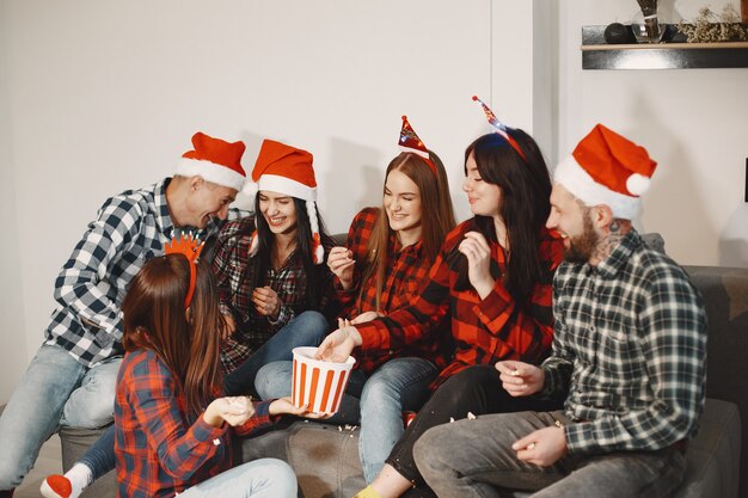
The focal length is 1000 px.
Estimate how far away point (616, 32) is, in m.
3.158
